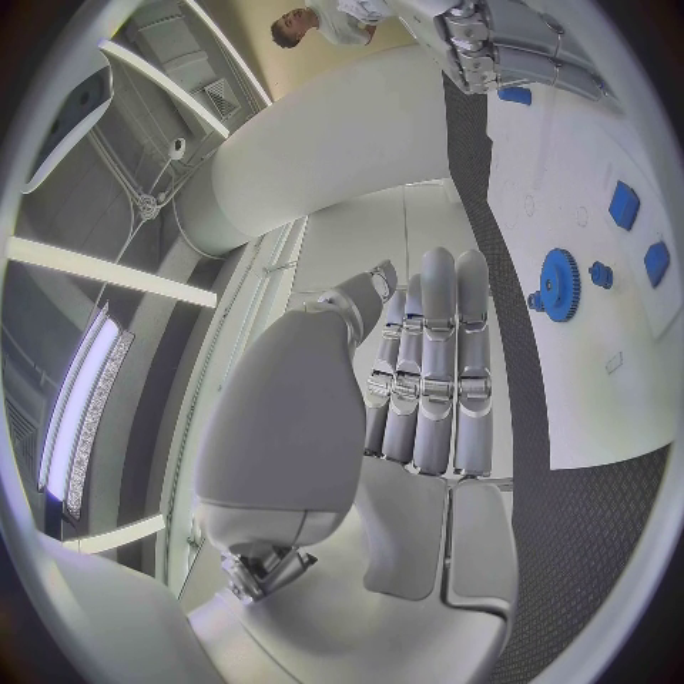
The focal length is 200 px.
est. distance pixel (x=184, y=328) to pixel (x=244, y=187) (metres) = 1.00
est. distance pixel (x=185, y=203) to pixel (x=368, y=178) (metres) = 1.44
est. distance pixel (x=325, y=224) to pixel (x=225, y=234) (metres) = 0.80
